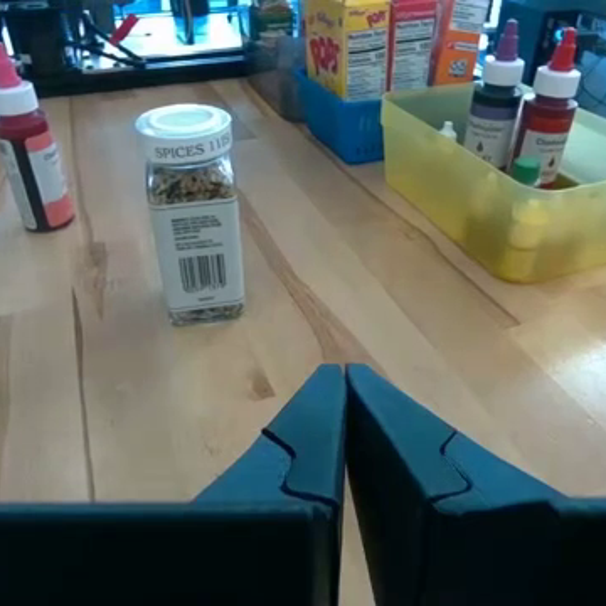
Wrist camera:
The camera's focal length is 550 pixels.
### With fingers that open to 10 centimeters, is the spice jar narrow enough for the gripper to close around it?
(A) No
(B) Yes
(B) Yes

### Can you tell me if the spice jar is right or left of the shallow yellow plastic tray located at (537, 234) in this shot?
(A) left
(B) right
(A) left

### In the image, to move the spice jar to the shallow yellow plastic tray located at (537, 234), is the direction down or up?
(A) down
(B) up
(A) down

